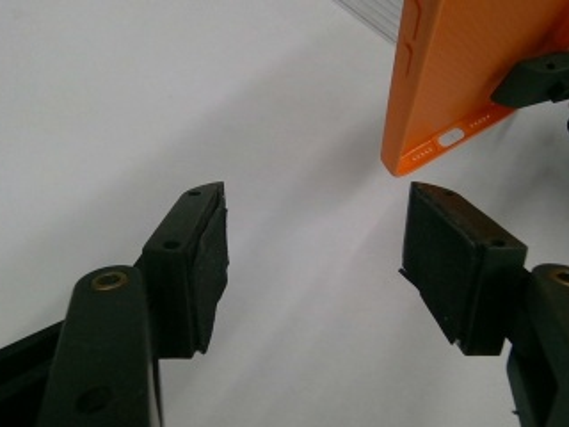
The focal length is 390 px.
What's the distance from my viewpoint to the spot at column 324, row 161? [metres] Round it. ~0.23 meters.
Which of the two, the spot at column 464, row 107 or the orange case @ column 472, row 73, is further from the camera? The spot at column 464, row 107.
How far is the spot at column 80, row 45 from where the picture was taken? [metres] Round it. ~0.22 meters.
